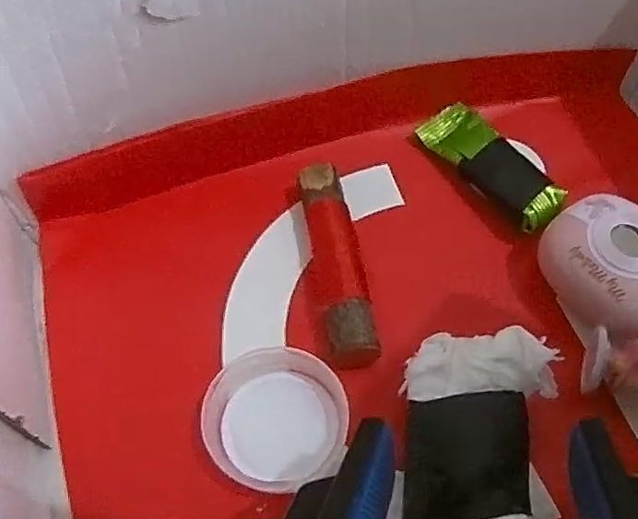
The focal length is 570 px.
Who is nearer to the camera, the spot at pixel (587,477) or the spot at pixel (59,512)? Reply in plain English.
the spot at pixel (587,477)
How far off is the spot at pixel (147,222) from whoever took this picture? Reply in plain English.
The camera is 197 millimetres from the spot at pixel (147,222).
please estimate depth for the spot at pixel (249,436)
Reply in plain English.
155 millimetres or so.
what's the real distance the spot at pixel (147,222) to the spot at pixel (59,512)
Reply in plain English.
101 millimetres
